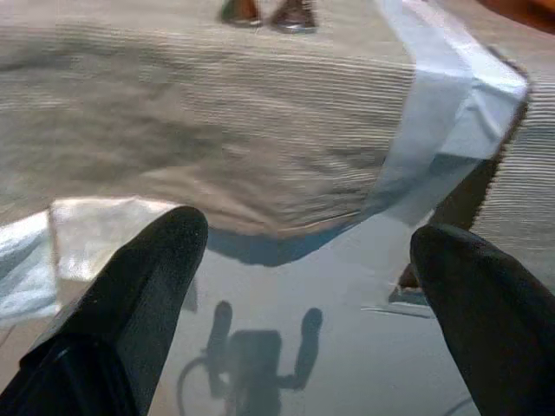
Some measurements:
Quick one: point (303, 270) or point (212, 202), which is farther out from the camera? point (303, 270)
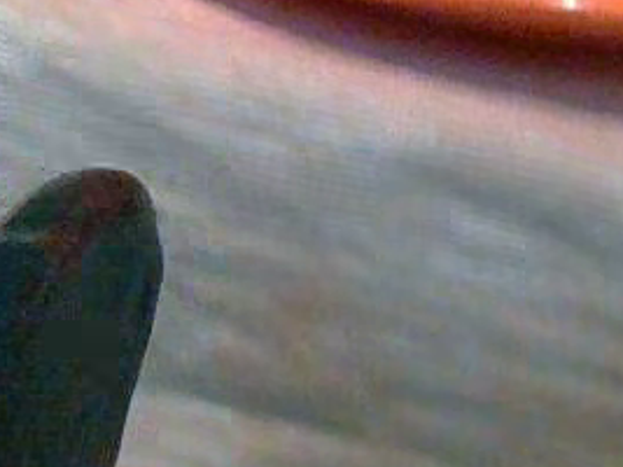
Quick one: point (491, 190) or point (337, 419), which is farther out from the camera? point (337, 419)
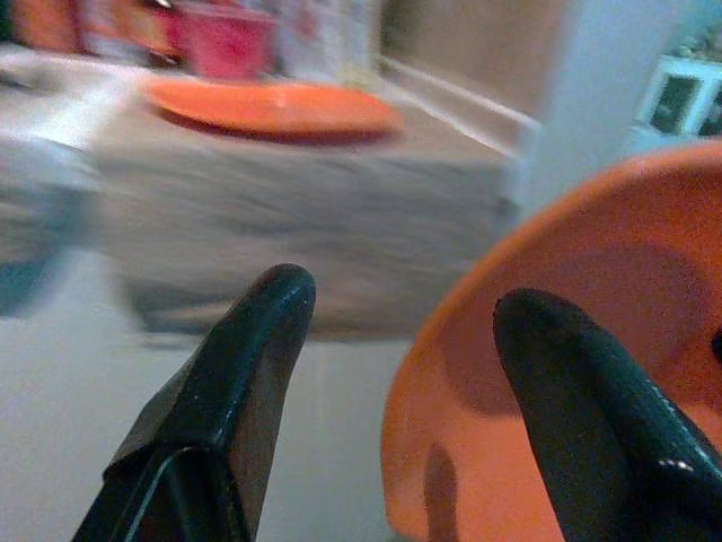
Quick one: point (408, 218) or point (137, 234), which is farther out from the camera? point (408, 218)
